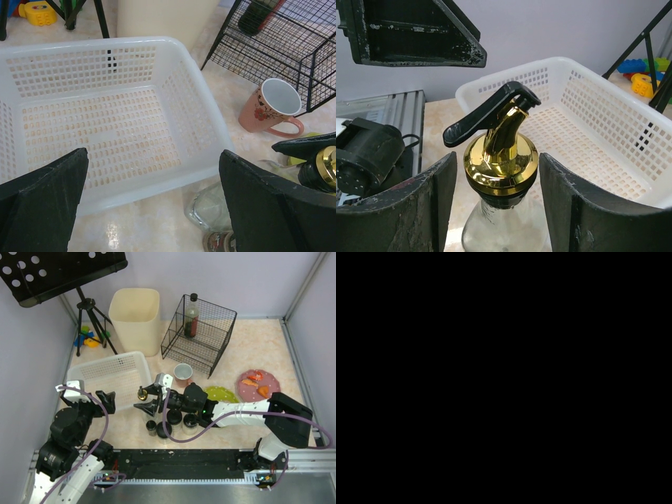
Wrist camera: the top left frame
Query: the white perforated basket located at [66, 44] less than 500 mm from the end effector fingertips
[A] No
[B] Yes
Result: B
